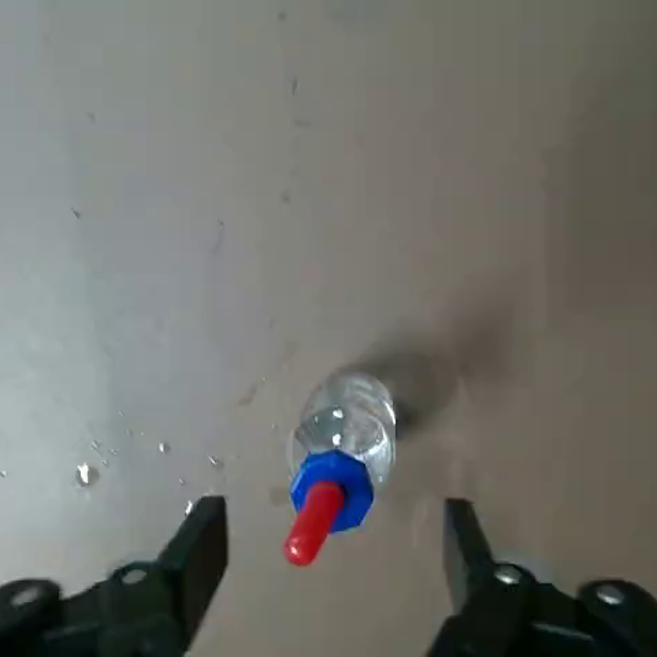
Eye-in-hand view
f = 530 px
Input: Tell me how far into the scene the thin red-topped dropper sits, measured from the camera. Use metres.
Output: ~0.212 meters.
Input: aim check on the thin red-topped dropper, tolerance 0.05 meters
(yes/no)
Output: Yes.
